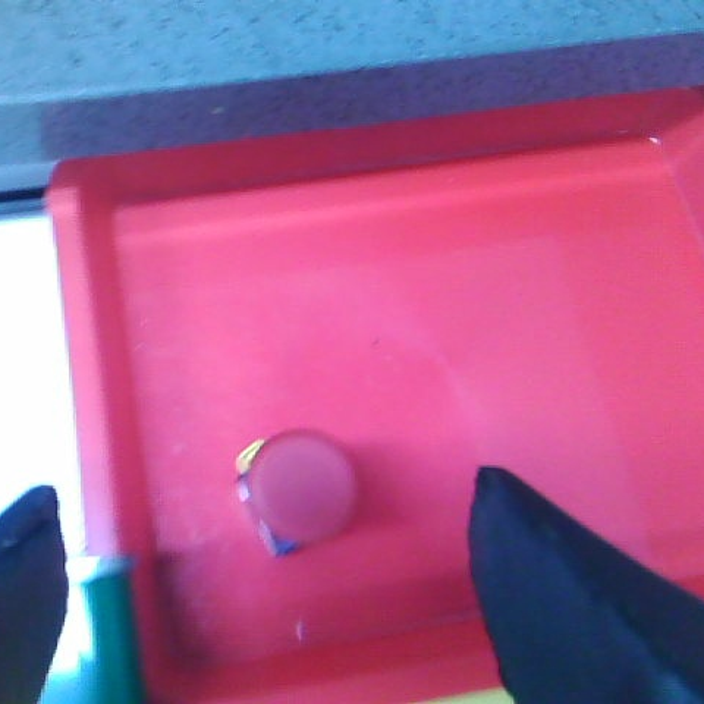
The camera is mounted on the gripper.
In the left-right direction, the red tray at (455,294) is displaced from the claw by 94 millimetres right.
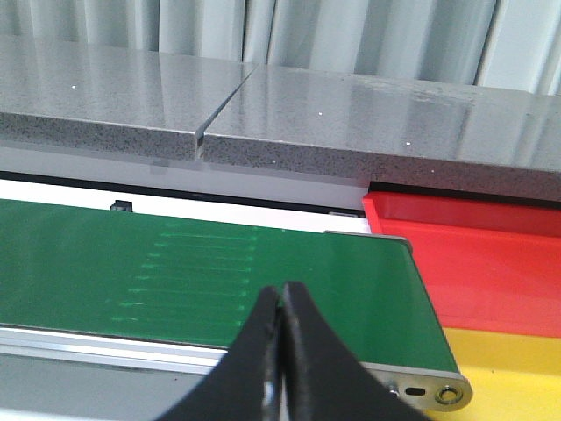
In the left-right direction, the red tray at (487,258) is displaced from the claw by 240 millimetres right.
